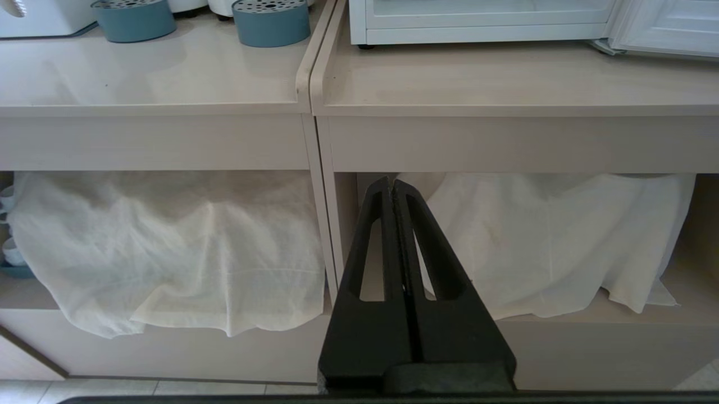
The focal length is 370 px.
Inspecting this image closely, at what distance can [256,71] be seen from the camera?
0.502 metres

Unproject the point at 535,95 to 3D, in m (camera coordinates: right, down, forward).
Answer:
(0.208, -0.130, 0.434)

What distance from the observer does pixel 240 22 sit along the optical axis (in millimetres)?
562

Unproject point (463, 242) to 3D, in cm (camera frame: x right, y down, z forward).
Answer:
(20.1, 7.5, 71.2)

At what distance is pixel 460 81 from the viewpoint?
46.3 centimetres

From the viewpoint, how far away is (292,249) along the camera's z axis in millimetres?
757

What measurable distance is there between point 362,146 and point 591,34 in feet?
1.191

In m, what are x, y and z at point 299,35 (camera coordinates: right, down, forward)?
(-0.095, -0.265, 0.573)

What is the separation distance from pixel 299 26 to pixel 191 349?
31.06 inches

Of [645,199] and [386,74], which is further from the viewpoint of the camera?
[645,199]

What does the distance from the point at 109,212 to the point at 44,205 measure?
0.557 ft

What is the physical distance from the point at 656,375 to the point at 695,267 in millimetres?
280

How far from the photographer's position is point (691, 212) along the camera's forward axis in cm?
85.9

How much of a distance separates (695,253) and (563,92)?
0.720m

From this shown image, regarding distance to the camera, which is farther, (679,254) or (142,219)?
(679,254)

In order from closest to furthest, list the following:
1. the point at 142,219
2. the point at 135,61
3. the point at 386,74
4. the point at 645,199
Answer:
the point at 386,74 → the point at 135,61 → the point at 645,199 → the point at 142,219

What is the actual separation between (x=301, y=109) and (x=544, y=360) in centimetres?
81.2

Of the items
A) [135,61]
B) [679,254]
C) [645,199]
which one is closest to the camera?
[135,61]

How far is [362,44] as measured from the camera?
545 mm

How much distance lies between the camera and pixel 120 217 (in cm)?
74.2

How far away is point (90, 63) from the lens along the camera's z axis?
1.804ft

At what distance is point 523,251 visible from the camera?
70.2 centimetres
